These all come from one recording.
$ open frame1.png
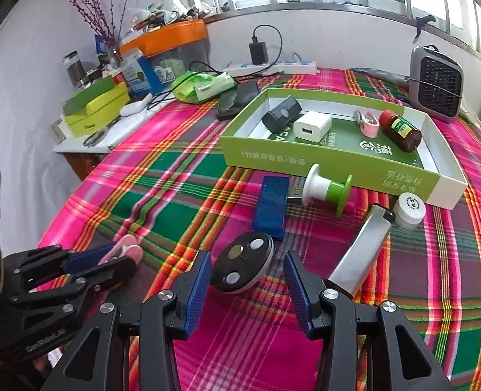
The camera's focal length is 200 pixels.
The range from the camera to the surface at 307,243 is 5.2 inches.
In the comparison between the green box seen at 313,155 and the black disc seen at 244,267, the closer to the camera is the black disc.
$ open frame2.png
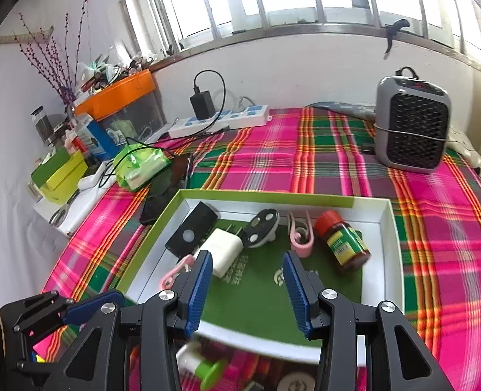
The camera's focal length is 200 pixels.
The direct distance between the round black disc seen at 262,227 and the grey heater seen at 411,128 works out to 8.8 inches.
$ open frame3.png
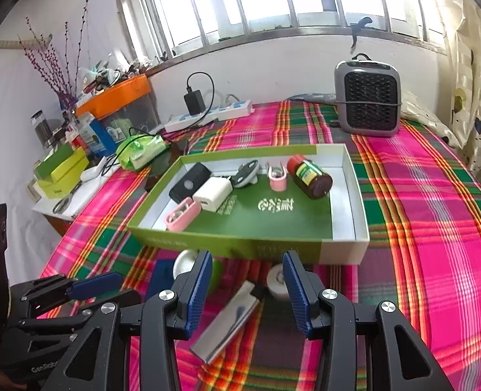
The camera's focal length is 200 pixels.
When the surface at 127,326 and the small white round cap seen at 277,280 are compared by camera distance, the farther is the small white round cap seen at 277,280.
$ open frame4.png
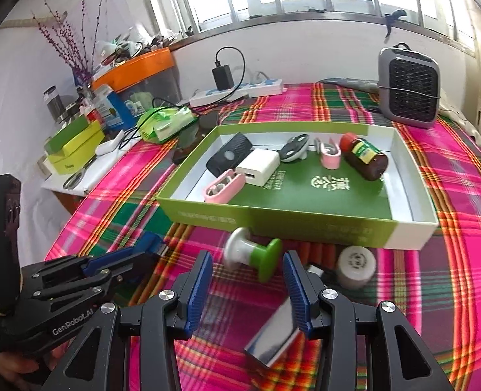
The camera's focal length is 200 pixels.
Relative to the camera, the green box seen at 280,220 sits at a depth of 5.5 inches.
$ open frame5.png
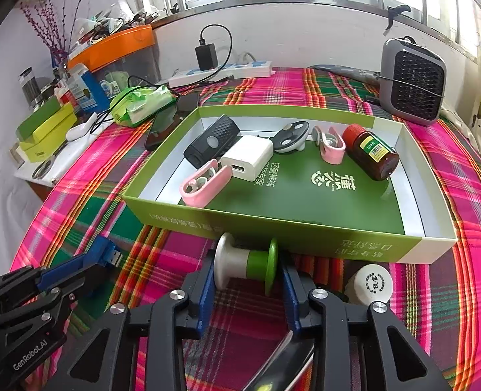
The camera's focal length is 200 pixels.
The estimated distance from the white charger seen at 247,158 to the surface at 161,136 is 5.6 inches.
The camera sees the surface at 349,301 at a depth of 3.6 inches.
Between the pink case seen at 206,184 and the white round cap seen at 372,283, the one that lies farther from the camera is the pink case.
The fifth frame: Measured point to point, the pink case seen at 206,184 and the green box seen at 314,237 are 3.4 inches apart.
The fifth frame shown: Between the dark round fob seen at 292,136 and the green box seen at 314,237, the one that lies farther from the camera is the dark round fob.
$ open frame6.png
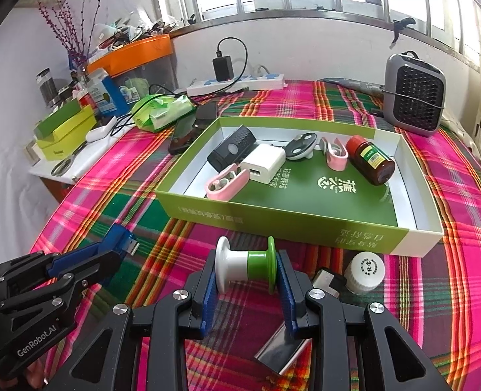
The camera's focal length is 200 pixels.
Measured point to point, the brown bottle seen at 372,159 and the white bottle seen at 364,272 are 4.4 inches apart.
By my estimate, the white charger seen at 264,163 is 7.4 inches from the camera.
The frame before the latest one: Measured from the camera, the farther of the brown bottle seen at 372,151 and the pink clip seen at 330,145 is the pink clip.
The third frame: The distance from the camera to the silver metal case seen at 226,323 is 5.0 inches.
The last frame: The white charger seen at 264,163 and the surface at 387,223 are 5.0 inches apart.
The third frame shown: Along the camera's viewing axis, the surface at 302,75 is 18.8 inches out.
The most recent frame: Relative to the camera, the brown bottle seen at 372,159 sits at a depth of 6.4 inches.
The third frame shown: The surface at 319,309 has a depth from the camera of 2.7 inches.
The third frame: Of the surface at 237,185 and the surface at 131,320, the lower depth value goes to the surface at 131,320.
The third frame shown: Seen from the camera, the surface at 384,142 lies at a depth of 10.4 inches.
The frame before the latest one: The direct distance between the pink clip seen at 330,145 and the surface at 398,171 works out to 3.1 inches.
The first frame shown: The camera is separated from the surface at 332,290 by 3.0 inches.
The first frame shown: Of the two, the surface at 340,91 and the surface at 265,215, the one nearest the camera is the surface at 265,215.
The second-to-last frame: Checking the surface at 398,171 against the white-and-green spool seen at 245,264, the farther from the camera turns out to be the surface at 398,171.
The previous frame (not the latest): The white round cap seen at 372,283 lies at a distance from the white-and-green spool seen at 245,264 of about 2.8 inches.
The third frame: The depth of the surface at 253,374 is 3.9 inches.
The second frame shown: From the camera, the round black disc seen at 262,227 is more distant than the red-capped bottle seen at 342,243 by 1.8 inches.
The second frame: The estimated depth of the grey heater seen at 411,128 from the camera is 6.9 inches.
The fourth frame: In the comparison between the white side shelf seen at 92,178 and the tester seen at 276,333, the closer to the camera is the tester.
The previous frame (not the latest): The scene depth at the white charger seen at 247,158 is 6.3 inches.
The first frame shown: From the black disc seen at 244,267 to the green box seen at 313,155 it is 3.9 inches.
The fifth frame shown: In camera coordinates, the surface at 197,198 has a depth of 5.8 inches.
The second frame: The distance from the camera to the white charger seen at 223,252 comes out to 7.0 inches.
